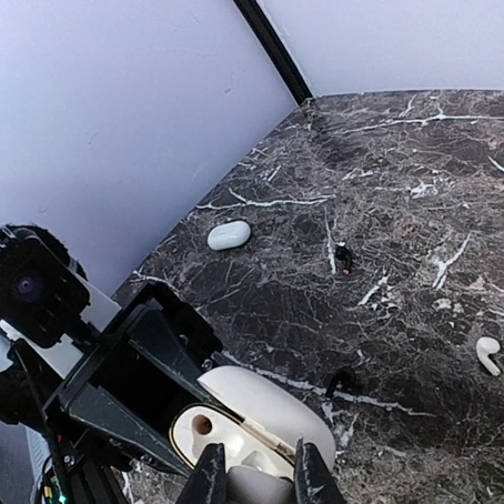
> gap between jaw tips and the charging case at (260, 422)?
1.8 cm
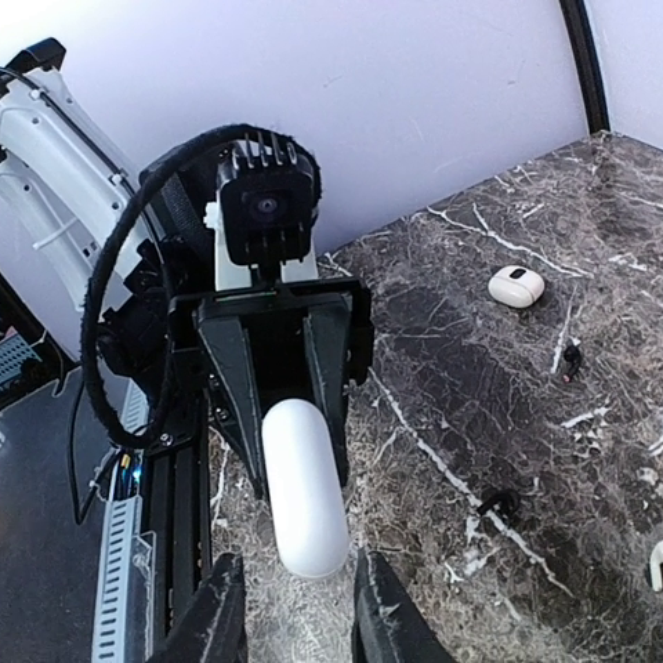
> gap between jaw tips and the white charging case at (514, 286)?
39.1 cm
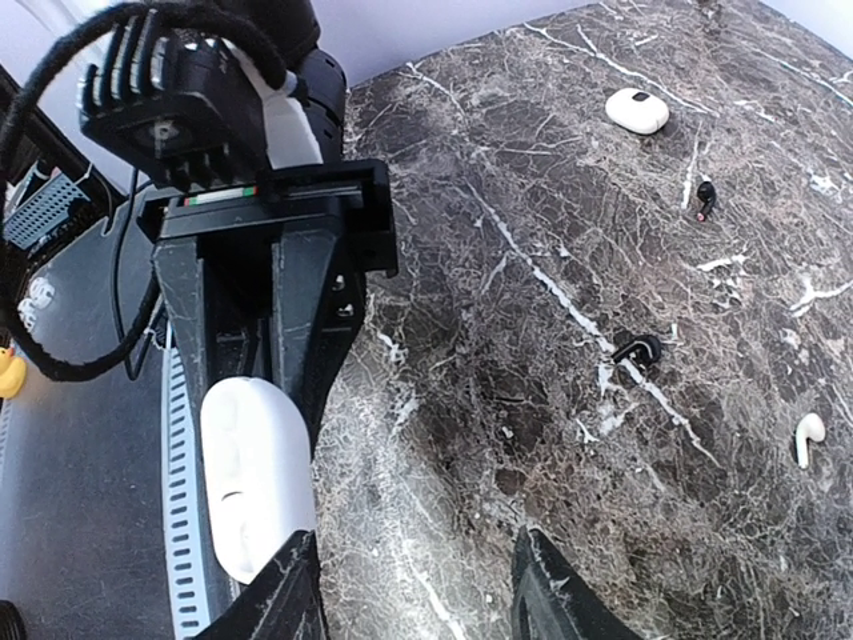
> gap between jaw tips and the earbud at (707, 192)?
31.3 cm
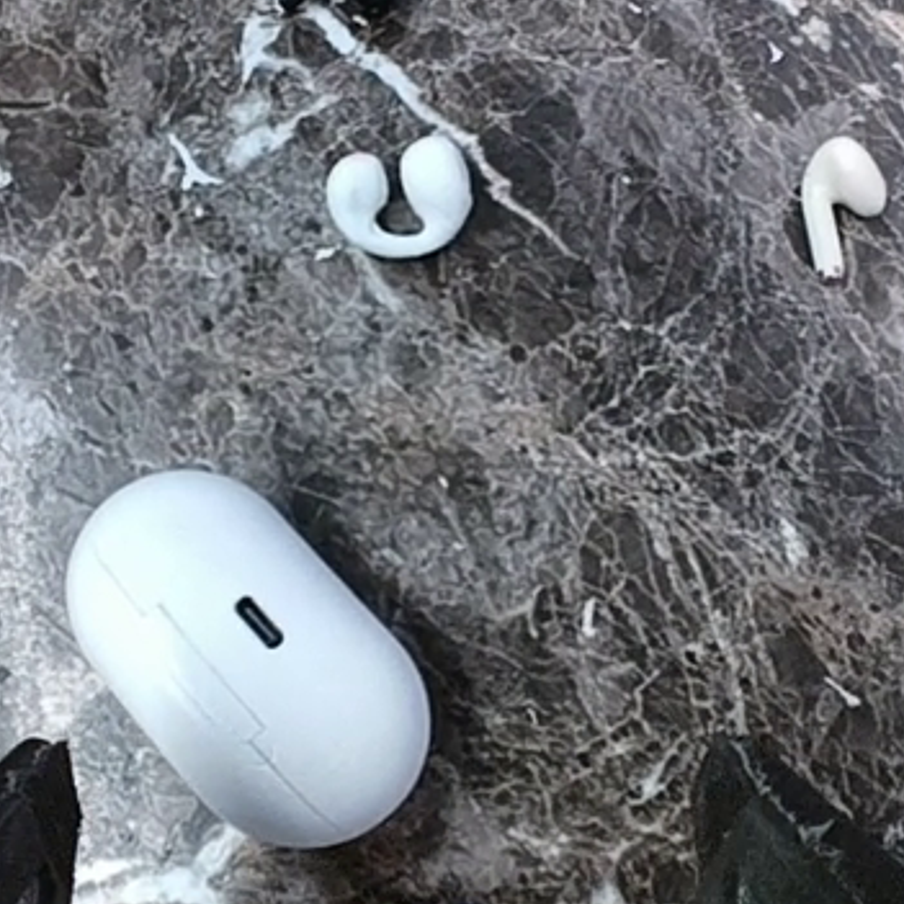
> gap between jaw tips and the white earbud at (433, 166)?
11.2 cm
